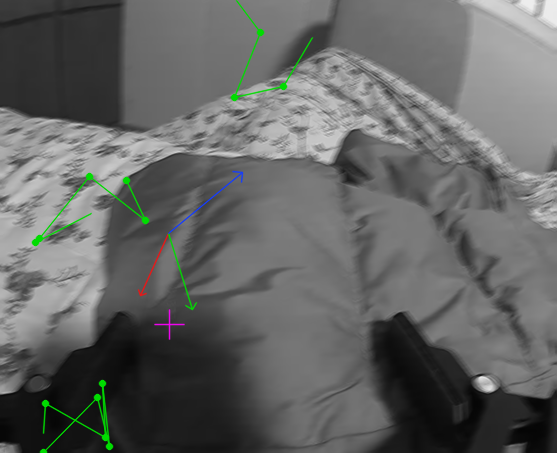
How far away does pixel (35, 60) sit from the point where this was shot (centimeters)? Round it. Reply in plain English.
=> Somewhere near 76 cm.
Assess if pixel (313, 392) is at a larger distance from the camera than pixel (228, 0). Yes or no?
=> no
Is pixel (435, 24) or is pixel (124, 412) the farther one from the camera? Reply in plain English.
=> It's pixel (435, 24).
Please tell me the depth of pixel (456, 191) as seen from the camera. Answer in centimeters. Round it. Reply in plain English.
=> Looks like 23 cm.
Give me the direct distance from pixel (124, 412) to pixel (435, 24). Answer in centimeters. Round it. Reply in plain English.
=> Roughly 97 cm in a straight line.
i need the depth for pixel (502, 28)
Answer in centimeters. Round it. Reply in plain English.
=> Close to 64 cm.
